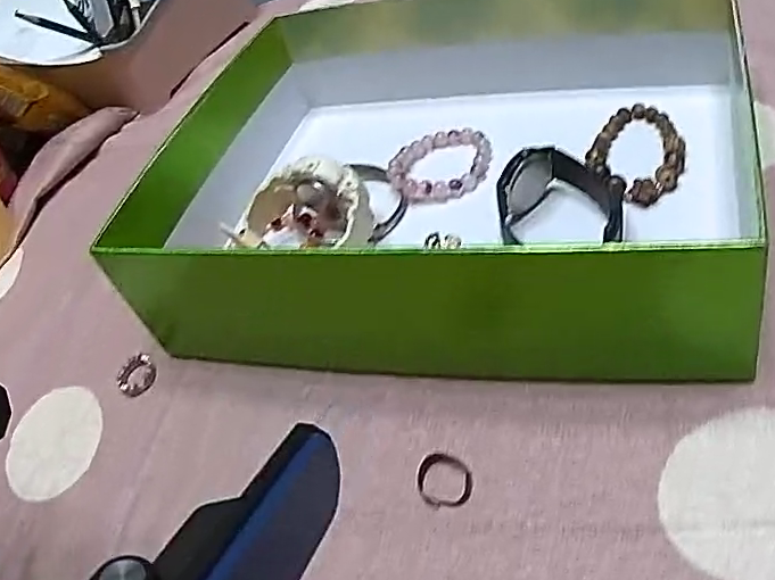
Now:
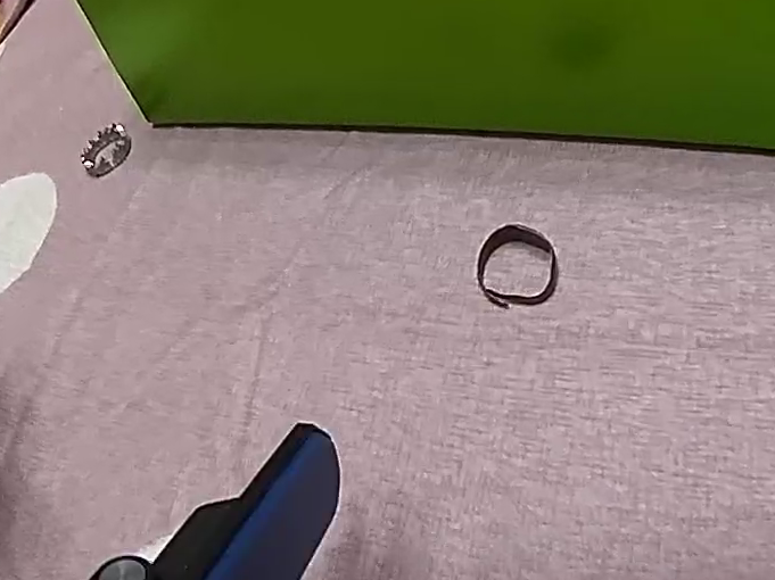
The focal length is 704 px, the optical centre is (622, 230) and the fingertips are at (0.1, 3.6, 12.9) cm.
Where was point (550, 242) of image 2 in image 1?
[465, 462]
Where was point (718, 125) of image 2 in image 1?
[579, 369]
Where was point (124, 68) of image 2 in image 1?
[138, 303]
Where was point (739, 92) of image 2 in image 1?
[588, 350]
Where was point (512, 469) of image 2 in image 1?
out of view
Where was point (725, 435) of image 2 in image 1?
out of view
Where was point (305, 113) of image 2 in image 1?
[289, 356]
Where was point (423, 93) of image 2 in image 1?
[373, 352]
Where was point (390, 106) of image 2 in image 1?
[351, 355]
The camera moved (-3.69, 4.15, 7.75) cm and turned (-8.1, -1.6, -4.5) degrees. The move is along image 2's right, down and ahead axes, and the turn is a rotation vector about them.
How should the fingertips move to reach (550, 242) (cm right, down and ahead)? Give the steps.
In image 1: (465, 462)
Lens distortion: too large to triangulate
Estimated depth: about 17.5 cm
Right of the camera = (x - centre x) * depth / focal length = (550 - 622) * 17.5 / 704 = -1.8 cm
Down from the camera = (y - centre y) * depth / focal length = (242 - 230) * 17.5 / 704 = 0.3 cm
From the fingertips = (right, down, depth) - fingertips = (-1.8, 0.3, 17.5) - (0.1, 3.6, 12.9) = (-1.9, -3.3, 4.6) cm
Between the fingers? no
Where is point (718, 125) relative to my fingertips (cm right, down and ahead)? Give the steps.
In image 1: (579, 369)
Lens distortion: small
Corrected for the turn = (579, 369) rotated by (8.1, 1.6, 4.5) degrees = (593, 265)
Parallax in y = 265 - 125 = 140 px
Pixels from centre = 265 - 230 = 35 px
Depth = (focal length * move down - pixels from centre * move ahead) / parallax = (704 * 4.15 - 35 * 7.75) / 140 = (2921.6 - 271.25) / 140 = 2650.35 / 140 = 18.9 cm
Right of the camera = (x - centre x) * depth / focal length = (718 - 622) * 18.9 / 704 = 2.6 cm
Down from the camera = (y - centre y) * depth / focal length = (125 - 230) * 18.9 / 704 = -2.8 cm
From the fingertips = (right, down, depth) - fingertips = (2.6, -2.8, 18.9) - (0.1, 3.6, 12.9) = (2.5, -6.4, 6.0) cm
Between the fingers? no
